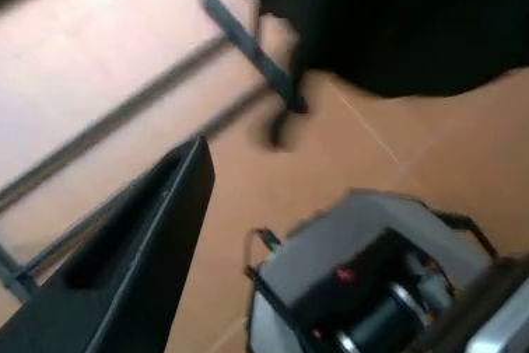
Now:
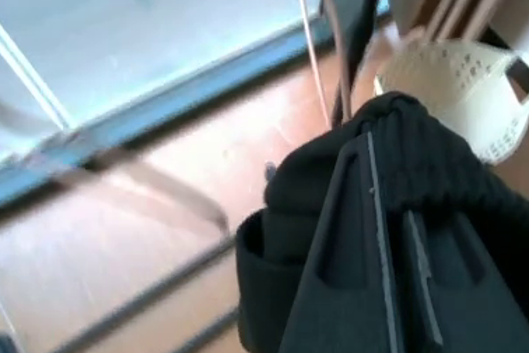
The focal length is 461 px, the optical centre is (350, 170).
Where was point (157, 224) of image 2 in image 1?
[86, 62]
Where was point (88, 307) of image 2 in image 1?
[24, 150]
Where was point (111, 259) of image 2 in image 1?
[40, 101]
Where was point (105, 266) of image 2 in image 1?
[35, 108]
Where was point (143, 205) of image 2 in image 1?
[66, 41]
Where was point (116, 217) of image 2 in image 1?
[37, 55]
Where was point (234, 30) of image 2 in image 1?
out of view
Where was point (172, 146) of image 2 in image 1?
out of view
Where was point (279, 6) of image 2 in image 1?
out of view
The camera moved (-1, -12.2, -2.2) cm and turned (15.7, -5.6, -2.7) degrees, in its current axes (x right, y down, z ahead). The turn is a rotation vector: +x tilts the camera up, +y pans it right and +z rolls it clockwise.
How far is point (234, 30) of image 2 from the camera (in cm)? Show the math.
Match in image 1: out of view, so can't triangulate
Depth ≈ 143.8 cm
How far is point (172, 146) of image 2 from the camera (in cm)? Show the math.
Match in image 1: out of view, so can't triangulate
Depth ≈ 139.0 cm
